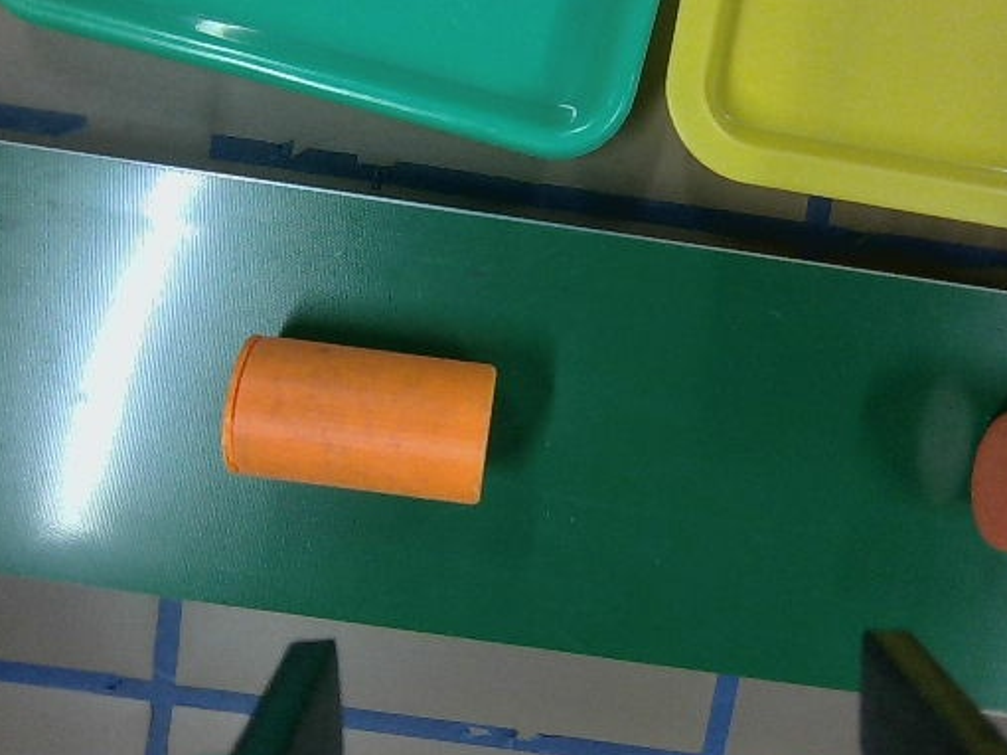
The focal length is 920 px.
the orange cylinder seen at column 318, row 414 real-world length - 81 mm.
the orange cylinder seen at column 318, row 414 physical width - 43 mm.
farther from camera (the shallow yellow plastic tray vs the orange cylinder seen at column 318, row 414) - The shallow yellow plastic tray.
